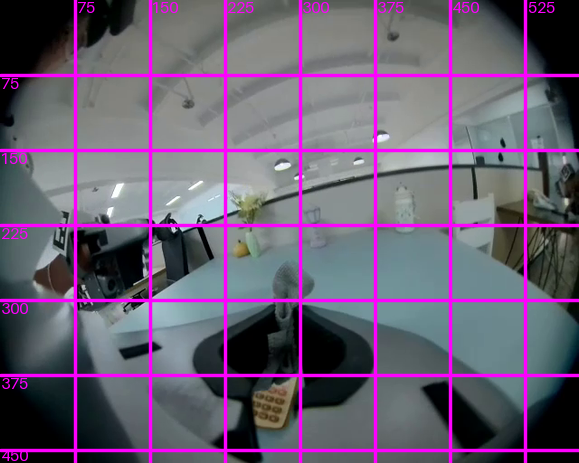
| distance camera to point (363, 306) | 23 cm |
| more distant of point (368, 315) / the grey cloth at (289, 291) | point (368, 315) |
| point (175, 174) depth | 223 cm |
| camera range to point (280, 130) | 368 cm |
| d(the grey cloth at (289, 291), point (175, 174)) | 341 cm |
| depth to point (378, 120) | 334 cm |
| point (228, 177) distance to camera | 362 cm |
